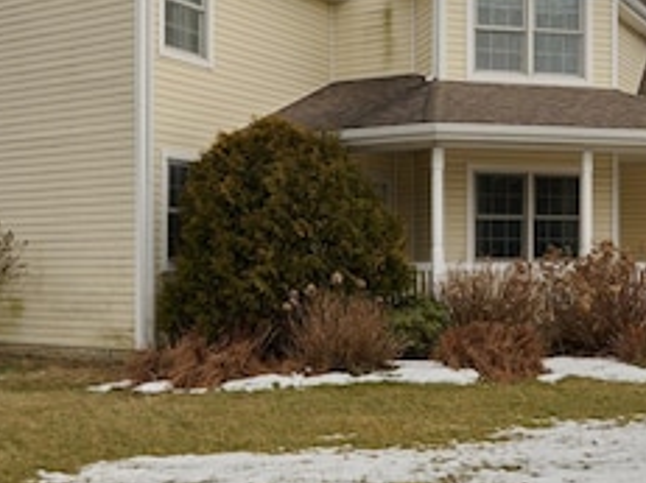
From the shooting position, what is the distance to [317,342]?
11833 millimetres

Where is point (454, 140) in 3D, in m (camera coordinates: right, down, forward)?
(1.76, -1.36, 13.79)

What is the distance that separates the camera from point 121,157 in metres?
13.6

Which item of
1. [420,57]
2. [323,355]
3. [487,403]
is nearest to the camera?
[487,403]

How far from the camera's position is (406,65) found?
1665cm

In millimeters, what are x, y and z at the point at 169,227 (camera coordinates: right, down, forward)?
(-2058, -203, 13956)

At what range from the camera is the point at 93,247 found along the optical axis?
13.9 m

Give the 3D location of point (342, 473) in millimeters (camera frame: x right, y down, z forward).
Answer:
(133, 1534, 7043)

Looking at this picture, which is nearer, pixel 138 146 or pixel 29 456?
pixel 29 456

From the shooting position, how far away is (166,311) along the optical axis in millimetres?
13119

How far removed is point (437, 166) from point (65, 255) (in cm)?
518

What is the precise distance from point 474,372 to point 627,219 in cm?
842

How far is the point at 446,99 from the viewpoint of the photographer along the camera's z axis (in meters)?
14.9

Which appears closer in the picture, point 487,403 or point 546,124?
point 487,403

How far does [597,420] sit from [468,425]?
3.80 ft

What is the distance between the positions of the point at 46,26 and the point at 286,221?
15.5 feet

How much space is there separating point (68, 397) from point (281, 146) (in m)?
3.89

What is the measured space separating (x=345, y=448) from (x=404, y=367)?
14.1 ft

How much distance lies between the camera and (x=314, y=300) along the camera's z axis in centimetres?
1225

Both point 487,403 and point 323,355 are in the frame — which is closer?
point 487,403

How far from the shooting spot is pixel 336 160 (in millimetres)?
12841

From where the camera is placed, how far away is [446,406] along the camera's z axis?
984cm

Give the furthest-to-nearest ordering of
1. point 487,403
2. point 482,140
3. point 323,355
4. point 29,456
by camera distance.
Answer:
point 482,140, point 323,355, point 487,403, point 29,456
